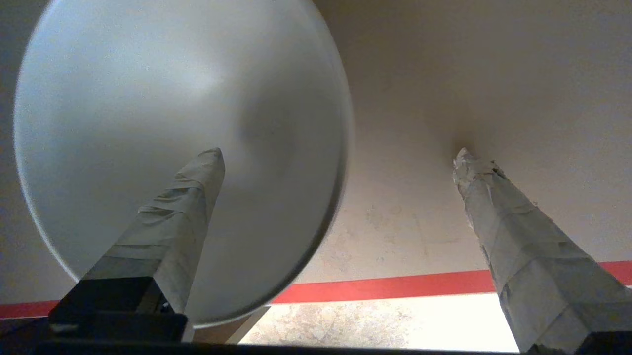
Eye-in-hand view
Camera distance of the dish at [182, 148] in metres? A rough figure will do. Use a full sentence. Answer: The camera sees the dish at [182, 148] at a depth of 0.14 m.
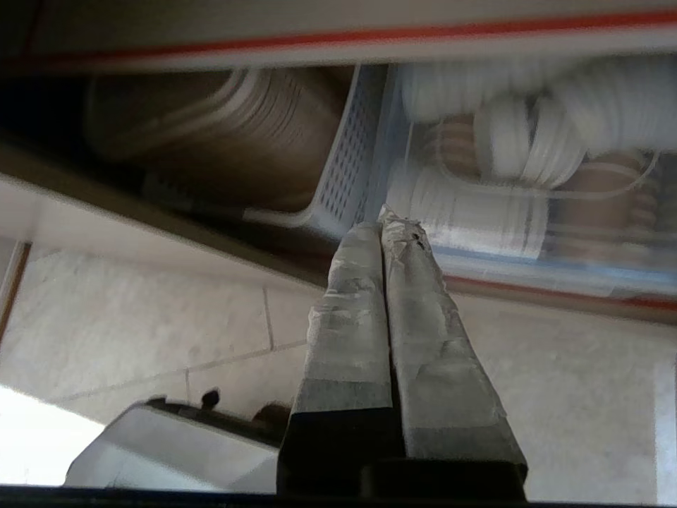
Camera distance of the white perforated basket at [341, 162] in metres? A rough figure will do. Use a full sentence. Answer: The camera sees the white perforated basket at [341, 162] at a depth of 0.53 m.
